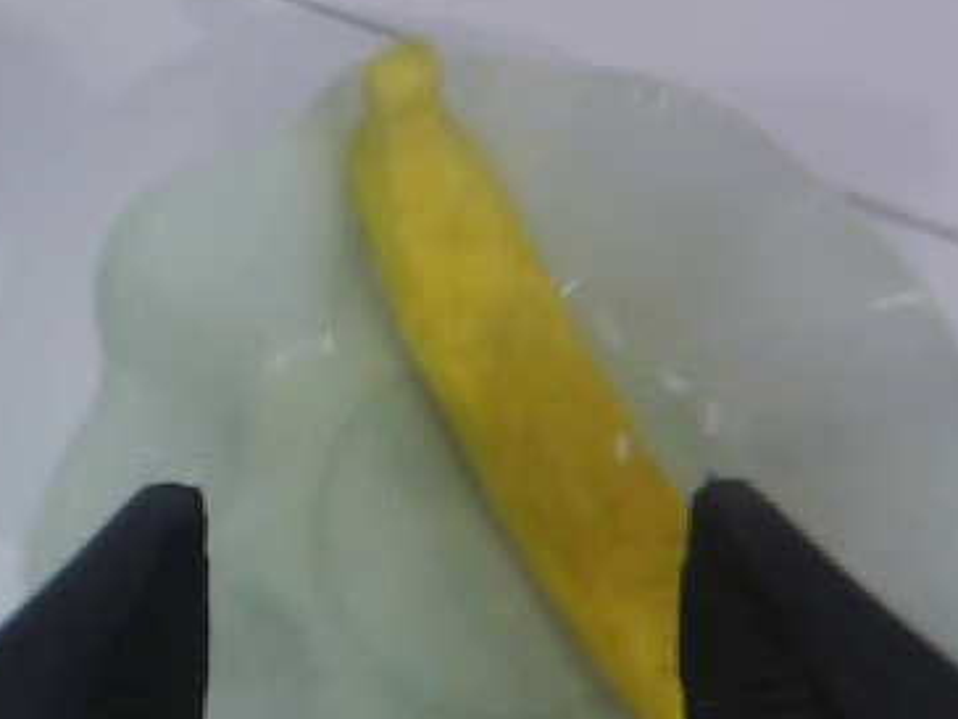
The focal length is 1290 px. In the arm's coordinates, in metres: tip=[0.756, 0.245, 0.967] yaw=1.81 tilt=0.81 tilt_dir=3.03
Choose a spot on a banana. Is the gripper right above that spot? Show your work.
Banana: at (585, 501)
Spot straight below the gripper: (146, 677)
Error right in the picture ~ 0.088 m
Error up in the picture ~ 0.037 m
Picture right, in the arm's axes = (cos(yaw), sin(yaw)) = (cos(1.81), sin(1.81)) = (-0.237, 0.972)
Picture up, in the arm's axes = (-sin(yaw), cos(yaw)) = (-0.972, -0.237)
Move = error right * picture right + error up * picture up = 0.088 * (-0.237, 0.972) + 0.037 * (-0.972, -0.237) = (-0.057, 0.077) m
New position = tip + move = (0.756, 0.245) + (-0.057, 0.077) = (0.699, 0.322) m
Distance to move = sqrt((-0.057)**2 + 0.077**2) = 0.096 m
Lined up (within 0.02 m)? 0.096 >= 0.02, so no
